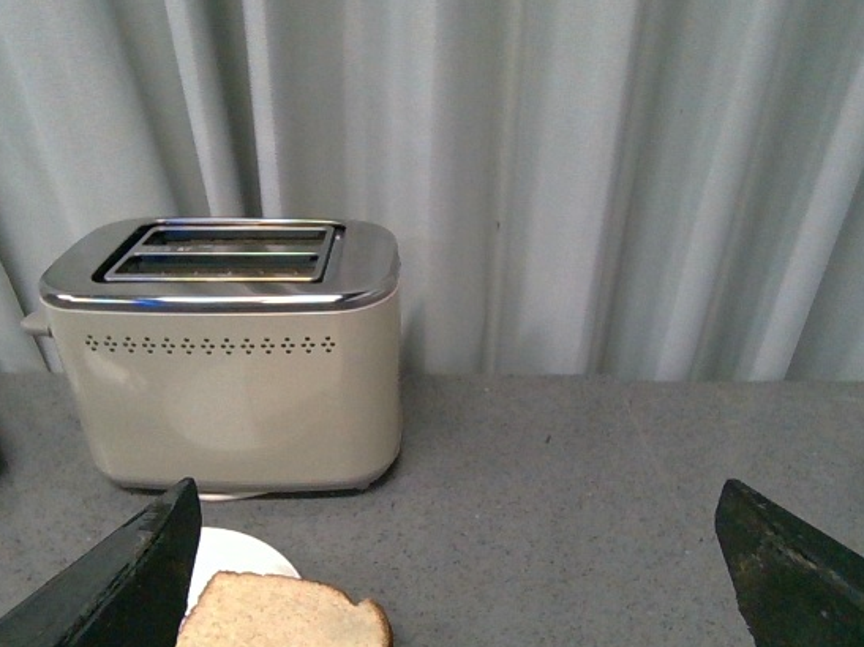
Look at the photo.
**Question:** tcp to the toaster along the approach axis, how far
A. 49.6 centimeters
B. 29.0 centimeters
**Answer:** B

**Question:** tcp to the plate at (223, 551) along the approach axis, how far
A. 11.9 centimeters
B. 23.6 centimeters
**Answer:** B

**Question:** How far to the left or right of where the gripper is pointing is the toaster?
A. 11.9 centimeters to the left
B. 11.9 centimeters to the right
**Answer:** A

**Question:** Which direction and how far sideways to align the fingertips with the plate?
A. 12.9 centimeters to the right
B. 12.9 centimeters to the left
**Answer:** B

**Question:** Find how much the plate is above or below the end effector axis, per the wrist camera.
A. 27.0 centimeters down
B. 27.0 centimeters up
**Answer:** A

